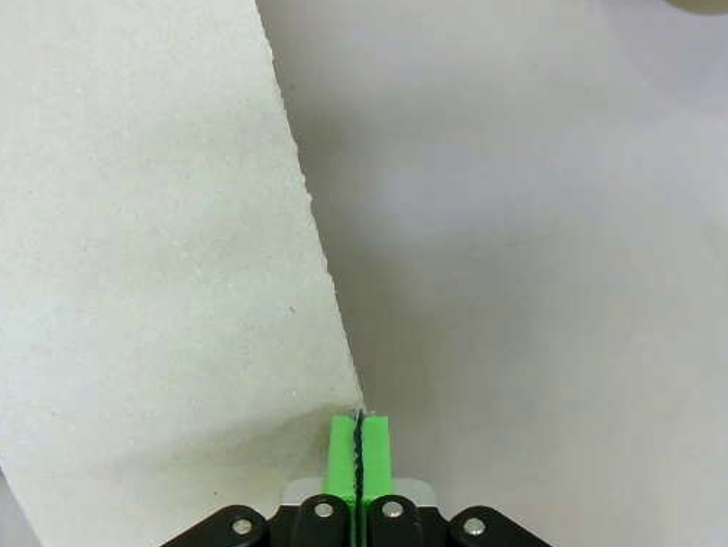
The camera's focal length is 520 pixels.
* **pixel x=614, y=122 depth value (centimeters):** 21
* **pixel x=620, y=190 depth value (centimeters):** 22
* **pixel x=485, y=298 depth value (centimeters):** 23
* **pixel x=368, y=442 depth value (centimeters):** 13
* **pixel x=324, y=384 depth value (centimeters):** 14
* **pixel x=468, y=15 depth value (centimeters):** 20
